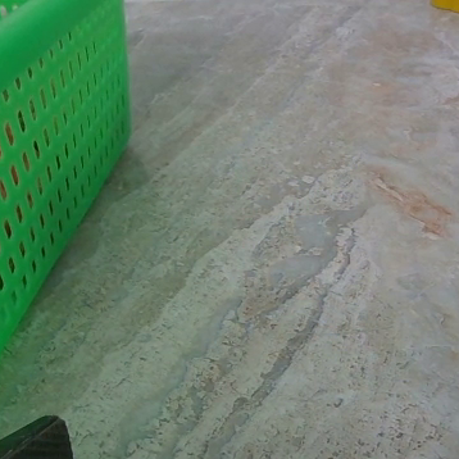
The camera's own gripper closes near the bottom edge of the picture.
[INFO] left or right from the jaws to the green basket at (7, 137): Left
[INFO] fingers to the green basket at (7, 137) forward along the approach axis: 0.073 meters
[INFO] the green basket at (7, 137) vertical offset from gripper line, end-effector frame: Up by 0.042 meters
